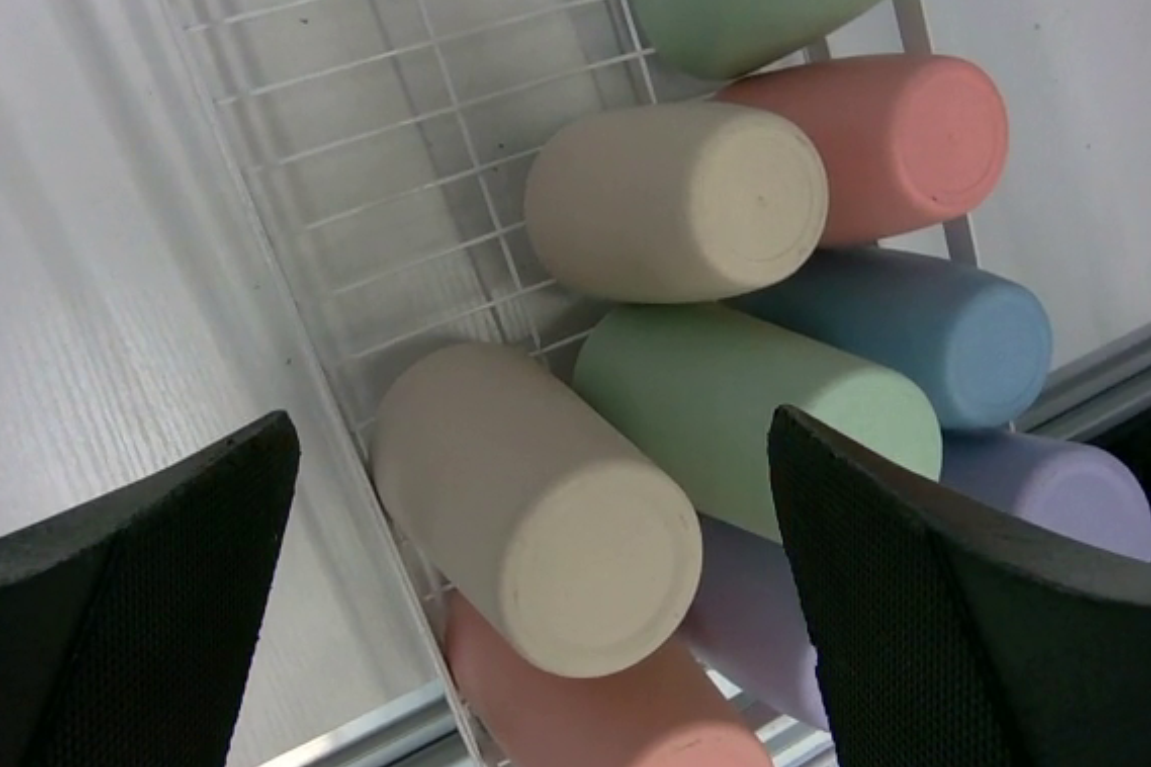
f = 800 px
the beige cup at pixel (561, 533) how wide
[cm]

6.2 cm

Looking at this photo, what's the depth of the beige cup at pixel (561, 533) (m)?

0.203 m

